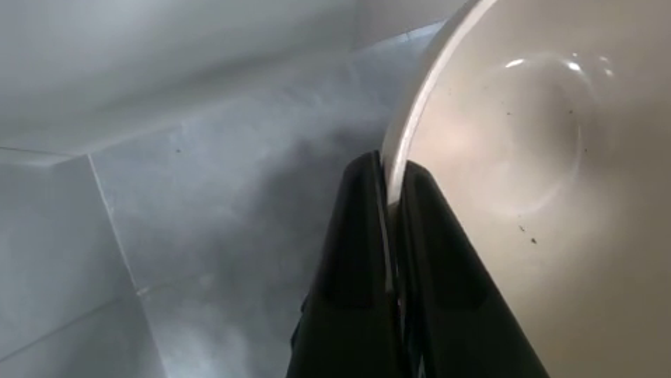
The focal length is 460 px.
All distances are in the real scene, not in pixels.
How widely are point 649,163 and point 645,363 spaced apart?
0.230 ft

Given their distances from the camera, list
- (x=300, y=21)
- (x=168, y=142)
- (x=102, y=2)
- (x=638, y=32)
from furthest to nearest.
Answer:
(x=168, y=142), (x=300, y=21), (x=102, y=2), (x=638, y=32)

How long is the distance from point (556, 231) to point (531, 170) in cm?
2.6

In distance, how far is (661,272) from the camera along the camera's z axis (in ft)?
0.51

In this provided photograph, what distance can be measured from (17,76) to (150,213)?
1.547 ft

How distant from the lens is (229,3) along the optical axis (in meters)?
0.29

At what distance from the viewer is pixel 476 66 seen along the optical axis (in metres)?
0.14

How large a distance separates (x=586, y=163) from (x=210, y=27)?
24.7cm

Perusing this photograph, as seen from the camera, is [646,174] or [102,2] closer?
[646,174]

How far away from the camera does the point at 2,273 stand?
0.48m

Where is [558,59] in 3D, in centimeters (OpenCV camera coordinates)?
(7.6, -4.4, 15.3)

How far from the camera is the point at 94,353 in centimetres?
58.7

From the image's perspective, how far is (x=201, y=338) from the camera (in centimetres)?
75.3

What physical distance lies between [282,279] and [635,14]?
2.184 feet

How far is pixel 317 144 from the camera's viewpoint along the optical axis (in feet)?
2.38

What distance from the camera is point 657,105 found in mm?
155

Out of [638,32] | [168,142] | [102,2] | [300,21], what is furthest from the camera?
[168,142]

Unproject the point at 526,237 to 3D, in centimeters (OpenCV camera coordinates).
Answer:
(7.1, 1.8, 16.8)

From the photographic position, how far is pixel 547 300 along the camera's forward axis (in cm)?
16.0

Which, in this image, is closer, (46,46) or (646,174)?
(646,174)

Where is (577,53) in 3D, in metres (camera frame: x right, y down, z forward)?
(0.083, -0.046, 0.152)

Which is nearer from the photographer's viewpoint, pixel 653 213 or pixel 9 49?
pixel 653 213

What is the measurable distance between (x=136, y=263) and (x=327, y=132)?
1.195ft
